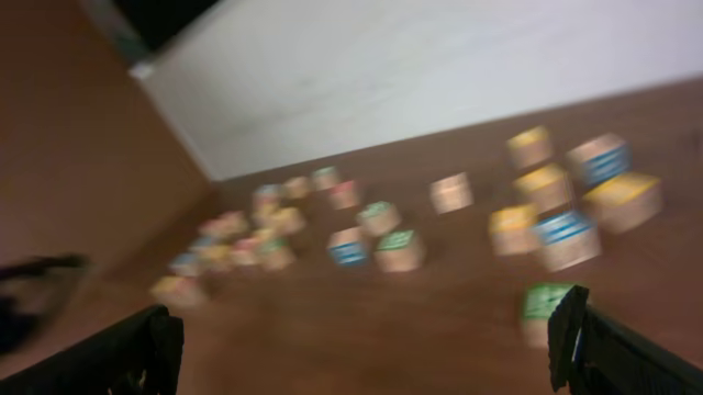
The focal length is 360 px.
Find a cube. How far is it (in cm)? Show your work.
Position in the image: (401, 250)
Edge pixels: (390, 233), (408, 270)
Apparent size = sqrt((408 - 390)^2 + (270 - 233)^2) = 41 px
Physical size: about 4.3 cm
Depth = focal length * physical size / apparent size = 360 * 4.3 / 41 = 37.8 cm
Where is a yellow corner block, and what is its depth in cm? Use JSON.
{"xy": [631, 184], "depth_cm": 29.6}
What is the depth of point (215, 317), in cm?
47.8
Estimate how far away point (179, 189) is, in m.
1.04
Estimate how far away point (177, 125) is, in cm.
105.1
